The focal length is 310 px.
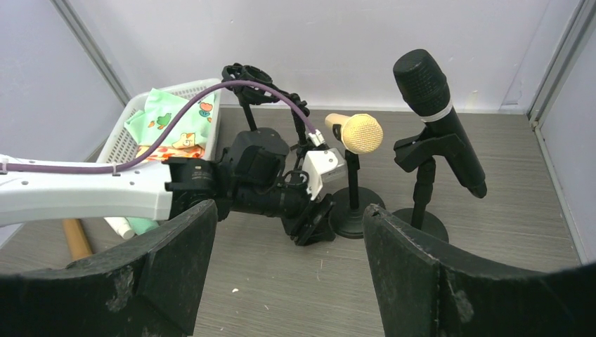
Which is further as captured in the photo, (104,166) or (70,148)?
(70,148)

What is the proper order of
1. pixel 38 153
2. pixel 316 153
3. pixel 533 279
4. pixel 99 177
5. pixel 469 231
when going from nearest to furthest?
pixel 533 279
pixel 99 177
pixel 316 153
pixel 469 231
pixel 38 153

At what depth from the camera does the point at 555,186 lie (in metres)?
0.55

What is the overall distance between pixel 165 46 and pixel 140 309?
3.036ft

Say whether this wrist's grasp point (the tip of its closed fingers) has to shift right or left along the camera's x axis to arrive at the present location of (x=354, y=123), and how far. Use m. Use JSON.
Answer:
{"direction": "right", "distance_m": 0.074}

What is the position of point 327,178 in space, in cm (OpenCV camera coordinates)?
(4.8, 0.9, 43.7)

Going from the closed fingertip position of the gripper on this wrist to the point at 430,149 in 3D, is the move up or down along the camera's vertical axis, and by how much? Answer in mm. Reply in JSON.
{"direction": "up", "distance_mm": 44}

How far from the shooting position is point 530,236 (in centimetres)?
48.8

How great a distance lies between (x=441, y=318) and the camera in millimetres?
71

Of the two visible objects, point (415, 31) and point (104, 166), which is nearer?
point (104, 166)

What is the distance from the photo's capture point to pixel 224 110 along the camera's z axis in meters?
0.89

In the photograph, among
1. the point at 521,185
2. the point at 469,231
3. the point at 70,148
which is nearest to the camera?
the point at 469,231

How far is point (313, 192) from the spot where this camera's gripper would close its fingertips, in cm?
30.1

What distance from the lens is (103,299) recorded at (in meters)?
0.06

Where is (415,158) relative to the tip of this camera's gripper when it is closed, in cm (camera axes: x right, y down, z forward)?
(14.9, -3.5, 21.6)

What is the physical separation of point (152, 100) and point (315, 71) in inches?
17.68

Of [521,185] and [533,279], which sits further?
[521,185]

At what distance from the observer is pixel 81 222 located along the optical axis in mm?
685

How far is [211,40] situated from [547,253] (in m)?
0.84

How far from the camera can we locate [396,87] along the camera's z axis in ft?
2.48

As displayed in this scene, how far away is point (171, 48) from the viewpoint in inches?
33.45

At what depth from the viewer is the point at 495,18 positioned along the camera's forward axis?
0.59 meters

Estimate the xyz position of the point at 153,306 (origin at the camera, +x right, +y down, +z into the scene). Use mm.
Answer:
(-40, 38, 85)

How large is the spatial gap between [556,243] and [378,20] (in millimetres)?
528

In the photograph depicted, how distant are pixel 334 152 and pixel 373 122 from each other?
9.7cm

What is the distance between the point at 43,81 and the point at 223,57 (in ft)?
1.58

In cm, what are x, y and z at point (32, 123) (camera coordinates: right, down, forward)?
(-68.8, -12.9, 79.0)
